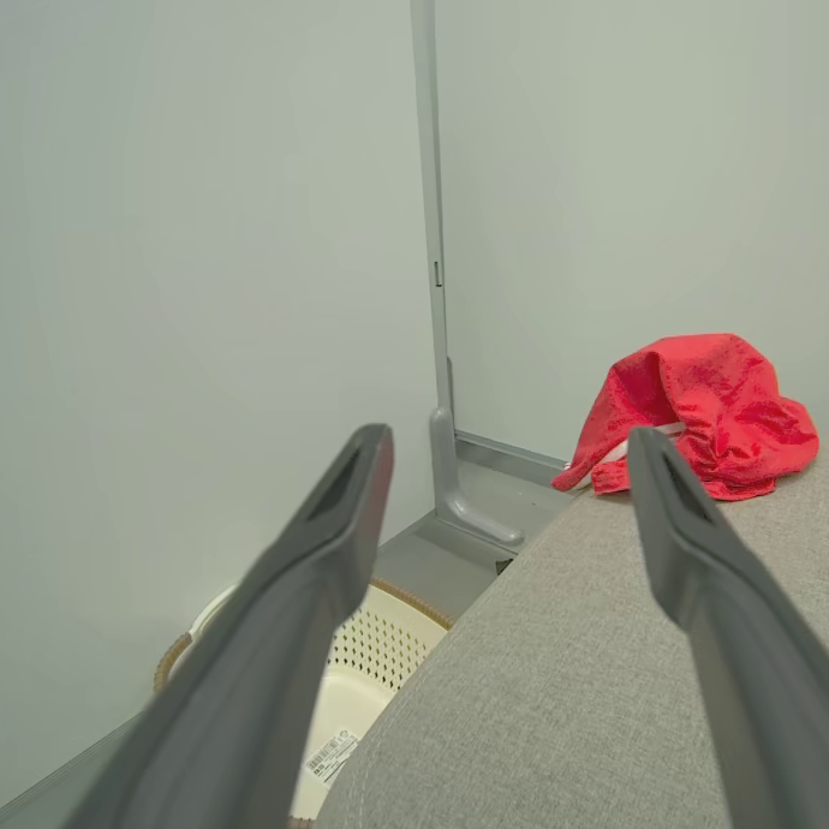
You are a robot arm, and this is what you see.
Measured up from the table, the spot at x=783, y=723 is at 8in.
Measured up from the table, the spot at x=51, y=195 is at 10in.
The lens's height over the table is 10in.
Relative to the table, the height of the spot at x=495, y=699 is 0in.
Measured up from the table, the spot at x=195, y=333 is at 5in.
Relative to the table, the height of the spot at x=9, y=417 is 4in.
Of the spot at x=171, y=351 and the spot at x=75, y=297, the spot at x=75, y=297 is higher.
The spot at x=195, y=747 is 8in above the table.
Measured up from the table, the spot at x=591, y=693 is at 0in.
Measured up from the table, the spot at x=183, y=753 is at 8in.
